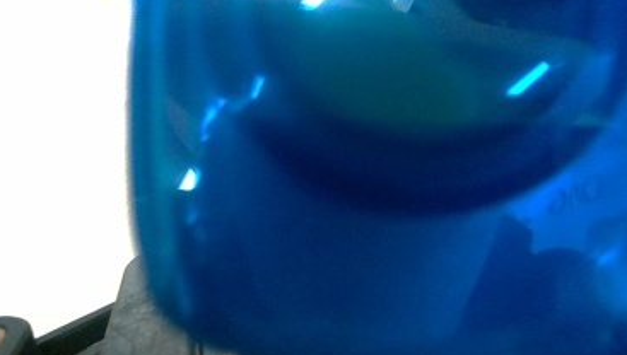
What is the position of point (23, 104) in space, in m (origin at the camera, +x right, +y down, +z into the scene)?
(-0.157, -0.039, 0.200)

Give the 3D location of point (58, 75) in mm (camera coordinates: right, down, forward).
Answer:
(-139, -56, 203)

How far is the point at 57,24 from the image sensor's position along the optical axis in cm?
20.9

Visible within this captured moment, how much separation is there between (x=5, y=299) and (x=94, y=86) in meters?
0.117

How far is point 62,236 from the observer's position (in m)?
0.186

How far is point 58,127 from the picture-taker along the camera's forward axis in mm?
197

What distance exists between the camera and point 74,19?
20.9 centimetres

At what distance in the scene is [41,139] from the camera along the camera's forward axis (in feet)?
0.643

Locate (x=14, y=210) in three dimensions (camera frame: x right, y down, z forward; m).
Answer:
(-0.154, 0.017, 0.189)

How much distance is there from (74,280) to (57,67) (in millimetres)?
116

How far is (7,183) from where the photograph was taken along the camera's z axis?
0.192m

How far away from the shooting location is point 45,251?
185 millimetres

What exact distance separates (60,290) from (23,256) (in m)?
0.027

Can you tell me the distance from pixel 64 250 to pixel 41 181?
0.039 m

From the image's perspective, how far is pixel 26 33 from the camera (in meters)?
0.208

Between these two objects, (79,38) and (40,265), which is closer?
(40,265)

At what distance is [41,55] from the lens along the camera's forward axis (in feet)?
0.674
